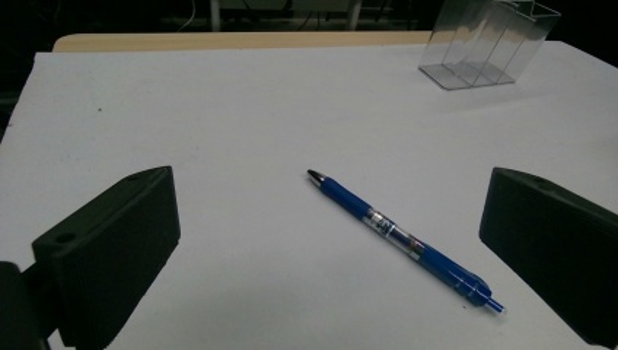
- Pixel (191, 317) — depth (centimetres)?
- 16.4 cm.
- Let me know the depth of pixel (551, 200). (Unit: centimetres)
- 7.4 cm.
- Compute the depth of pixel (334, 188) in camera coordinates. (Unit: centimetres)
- 22.8 cm.
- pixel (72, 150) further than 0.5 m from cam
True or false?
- False.
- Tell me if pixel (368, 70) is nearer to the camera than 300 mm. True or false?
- False.
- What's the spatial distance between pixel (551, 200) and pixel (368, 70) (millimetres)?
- 337 mm.
